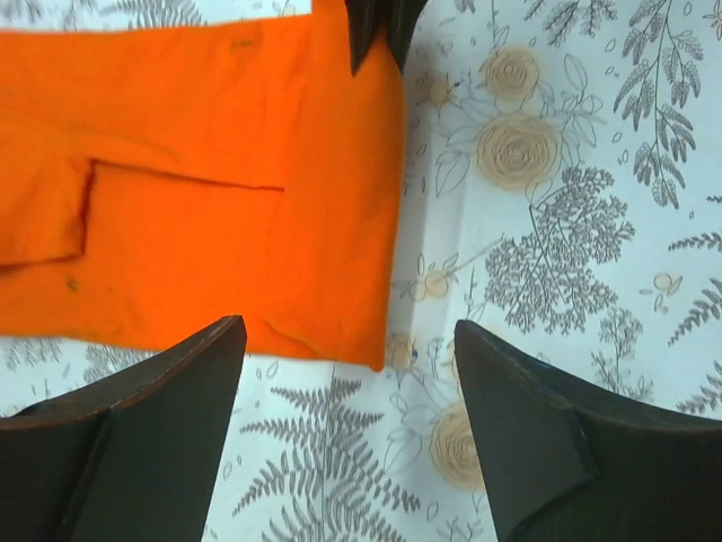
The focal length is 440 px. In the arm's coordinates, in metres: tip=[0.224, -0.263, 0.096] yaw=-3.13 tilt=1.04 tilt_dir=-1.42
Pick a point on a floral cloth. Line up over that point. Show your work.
Floral cloth: at (560, 228)
Going straight down, the gripper lands at: (378, 332)
Error right in the image ≈ 0.087 m
Error up in the image ≈ 0.050 m
Image right, in the arm's axes = (cos(yaw), sin(yaw)) = (cos(-3.13), sin(-3.13)) = (-1.000, -0.012)
Image up, in the arm's axes = (-sin(yaw), cos(yaw)) = (0.012, -1.000)
Move = error right · image right + error up · image up = 0.087 · (-1.000, -0.012) + 0.050 · (0.012, -1.000) = (-0.086, -0.051) m
Target = tip + move = (0.224, -0.263) + (-0.086, -0.051) = (0.138, -0.314) m
Distance to move = √((-0.086)² + (-0.051)²) = 0.100 m
Lined up already (within 0.02 m)? 0.100 ≥ 0.02, so no
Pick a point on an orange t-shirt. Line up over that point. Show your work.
Orange t-shirt: at (199, 175)
Going straight down, the gripper lands at: (378, 332)
Error right in the image ≈ -0.101 m
Error up in the image ≈ 0.085 m
Image right, in the arm's axes = (cos(yaw), sin(yaw)) = (cos(-3.13), sin(-3.13)) = (-1.000, -0.012)
Image up, in the arm's axes = (-sin(yaw), cos(yaw)) = (0.012, -1.000)
Move = error right · image right + error up · image up = -0.101 · (-1.000, -0.012) + 0.085 · (0.012, -1.000) = (0.102, -0.084) m
Target = tip + move = (0.224, -0.263) + (0.102, -0.084) = (0.326, -0.347) m
Distance to move = √(0.102² + (-0.084)²) = 0.132 m
Lined up already (within 0.02 m)? 0.132 ≥ 0.02, so no
